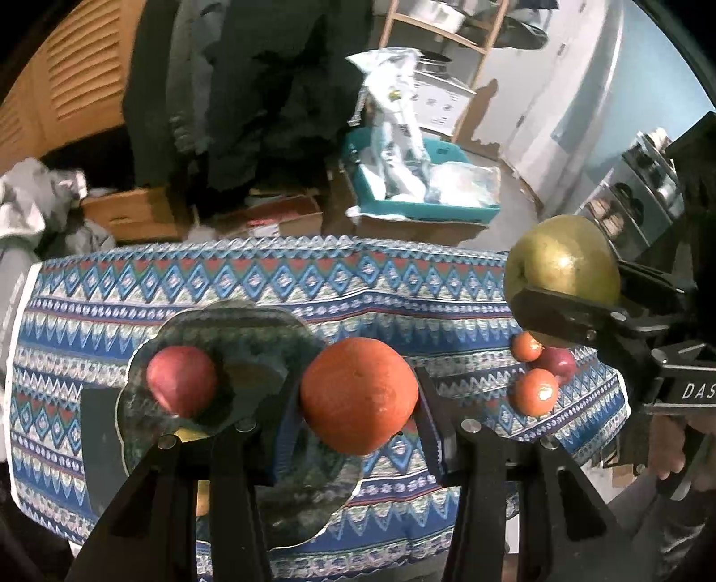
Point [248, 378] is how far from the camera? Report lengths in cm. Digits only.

26.9

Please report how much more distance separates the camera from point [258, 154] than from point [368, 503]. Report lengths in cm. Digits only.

22.6

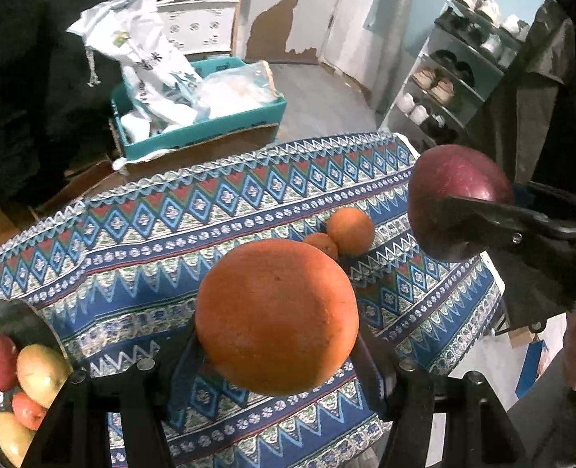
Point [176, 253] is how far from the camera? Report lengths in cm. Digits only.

26.1

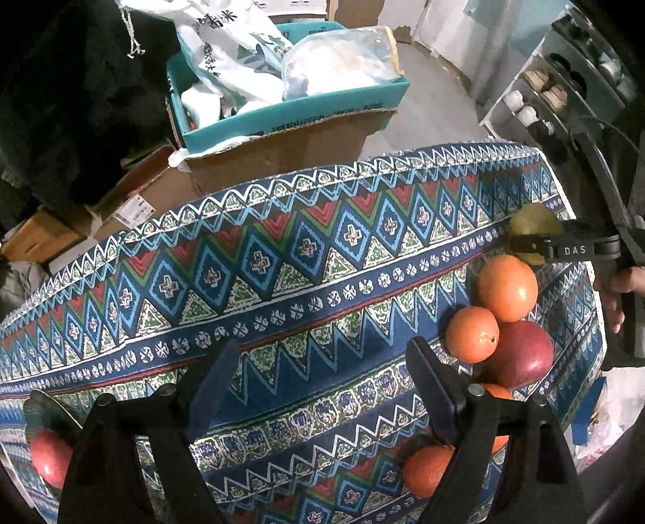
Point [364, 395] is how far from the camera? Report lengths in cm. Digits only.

16.9

